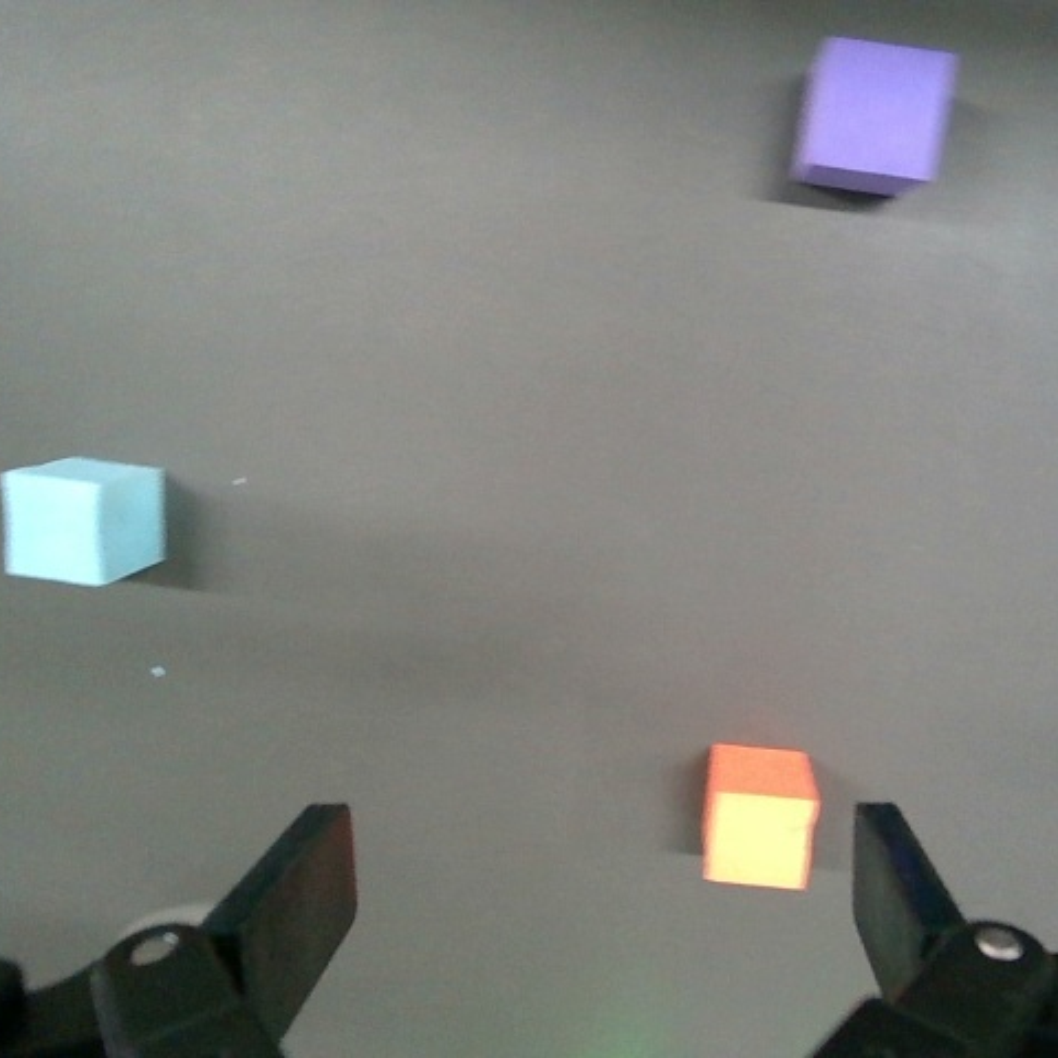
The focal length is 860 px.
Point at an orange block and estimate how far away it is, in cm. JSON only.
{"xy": [759, 814], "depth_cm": 52.1}
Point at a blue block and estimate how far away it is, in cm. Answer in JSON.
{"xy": [82, 521], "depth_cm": 49.3}
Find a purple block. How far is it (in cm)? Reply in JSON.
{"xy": [876, 113], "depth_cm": 42.6}
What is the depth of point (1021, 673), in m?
0.55
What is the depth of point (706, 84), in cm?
47.6
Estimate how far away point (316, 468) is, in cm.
53.9
